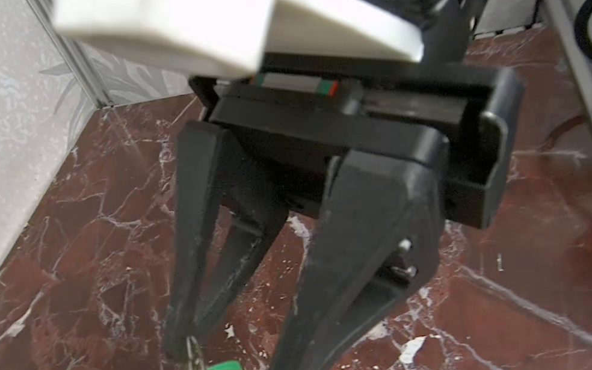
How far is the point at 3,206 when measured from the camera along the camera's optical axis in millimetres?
569

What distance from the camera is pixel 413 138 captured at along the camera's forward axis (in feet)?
0.383

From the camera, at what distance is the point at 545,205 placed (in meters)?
0.431

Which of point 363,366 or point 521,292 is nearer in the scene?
point 363,366

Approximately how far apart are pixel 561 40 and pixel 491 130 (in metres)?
0.530

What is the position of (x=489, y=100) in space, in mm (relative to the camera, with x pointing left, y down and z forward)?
(-45, -19, 118)

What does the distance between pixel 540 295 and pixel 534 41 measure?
1.055 feet

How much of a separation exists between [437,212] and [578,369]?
0.278 meters

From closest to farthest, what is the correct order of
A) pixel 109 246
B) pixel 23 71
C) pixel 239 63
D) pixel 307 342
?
1. pixel 239 63
2. pixel 307 342
3. pixel 109 246
4. pixel 23 71

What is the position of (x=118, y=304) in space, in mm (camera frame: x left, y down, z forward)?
(208, 131, 434)

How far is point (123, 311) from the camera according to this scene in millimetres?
426

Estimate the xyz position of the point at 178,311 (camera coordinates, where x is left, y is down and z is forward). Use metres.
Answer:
(0.040, 0.041, 0.131)

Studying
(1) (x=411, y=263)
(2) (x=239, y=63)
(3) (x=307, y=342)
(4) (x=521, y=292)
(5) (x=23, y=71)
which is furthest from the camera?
(5) (x=23, y=71)

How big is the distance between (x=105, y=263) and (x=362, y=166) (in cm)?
45.9

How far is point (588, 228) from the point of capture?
40.9 centimetres

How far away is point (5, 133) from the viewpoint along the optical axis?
0.586m

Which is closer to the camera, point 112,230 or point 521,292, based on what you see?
point 521,292

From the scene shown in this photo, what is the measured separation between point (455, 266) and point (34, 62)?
71.1cm

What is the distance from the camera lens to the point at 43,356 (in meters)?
0.404

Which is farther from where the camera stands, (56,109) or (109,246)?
(56,109)

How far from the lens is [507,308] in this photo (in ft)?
1.217

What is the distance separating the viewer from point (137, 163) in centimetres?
60.5

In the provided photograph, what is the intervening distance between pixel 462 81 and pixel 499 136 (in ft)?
0.052
